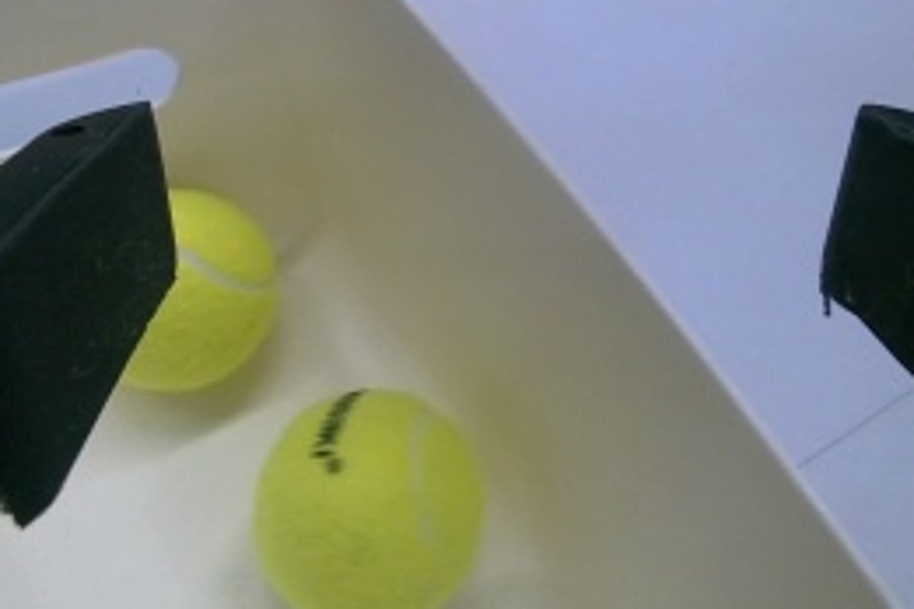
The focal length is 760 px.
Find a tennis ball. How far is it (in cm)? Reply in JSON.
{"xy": [372, 477], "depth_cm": 19.9}
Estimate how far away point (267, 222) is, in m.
0.288
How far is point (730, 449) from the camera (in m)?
0.144
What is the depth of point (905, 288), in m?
0.085
